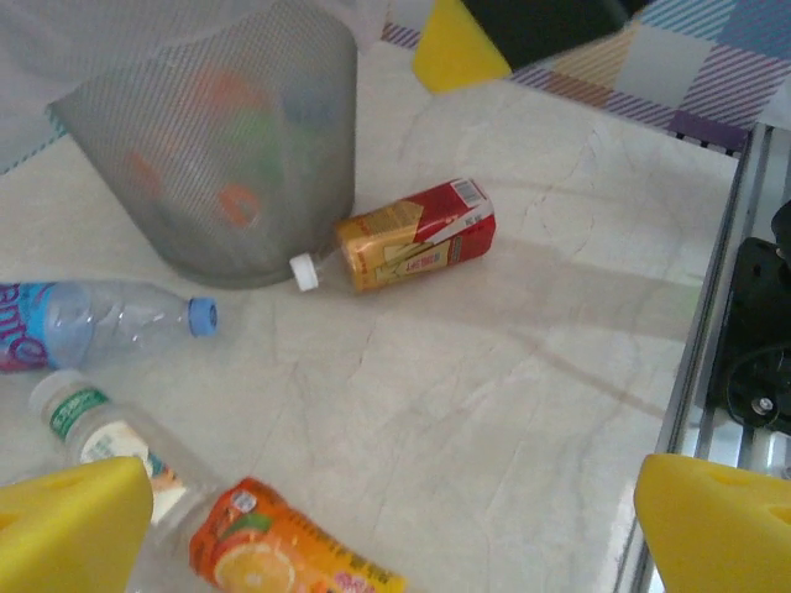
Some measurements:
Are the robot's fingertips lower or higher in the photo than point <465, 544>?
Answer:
Higher.
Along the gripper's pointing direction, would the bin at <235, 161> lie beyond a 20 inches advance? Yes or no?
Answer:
No.
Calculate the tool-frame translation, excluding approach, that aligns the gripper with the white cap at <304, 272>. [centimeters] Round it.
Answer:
7 centimeters to the left; 9 centimeters down.
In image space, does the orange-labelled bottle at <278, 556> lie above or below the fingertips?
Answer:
Below.
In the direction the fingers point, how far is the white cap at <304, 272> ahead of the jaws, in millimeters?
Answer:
Roughly 309 millimeters.
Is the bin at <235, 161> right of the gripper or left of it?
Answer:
Left.
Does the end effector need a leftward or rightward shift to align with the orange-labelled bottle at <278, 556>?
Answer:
Left.
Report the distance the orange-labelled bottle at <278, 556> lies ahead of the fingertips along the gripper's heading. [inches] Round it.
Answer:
Roughly 5 inches.
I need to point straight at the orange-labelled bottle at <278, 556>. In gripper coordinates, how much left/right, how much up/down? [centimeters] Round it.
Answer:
6 centimeters to the left; 18 centimeters down.
